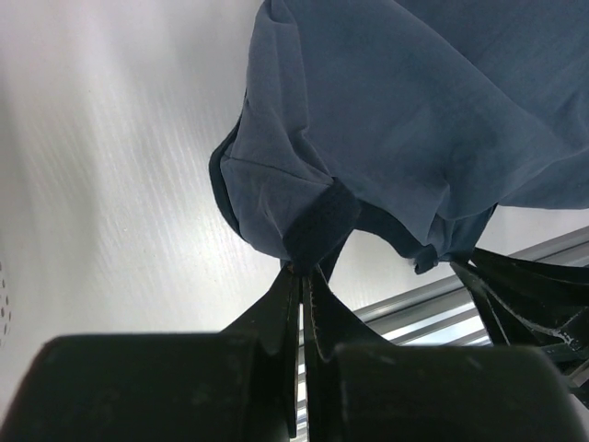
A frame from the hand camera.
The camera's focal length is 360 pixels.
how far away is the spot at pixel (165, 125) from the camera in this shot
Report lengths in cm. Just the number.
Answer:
22.1
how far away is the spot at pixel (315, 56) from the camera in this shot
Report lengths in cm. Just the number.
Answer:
22.7
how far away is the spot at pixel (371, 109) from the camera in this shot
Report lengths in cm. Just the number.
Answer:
24.9
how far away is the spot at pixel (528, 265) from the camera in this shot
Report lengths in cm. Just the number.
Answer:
25.1
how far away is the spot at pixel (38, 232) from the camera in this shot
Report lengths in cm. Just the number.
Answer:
22.0
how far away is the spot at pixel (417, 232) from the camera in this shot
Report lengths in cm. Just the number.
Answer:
26.9
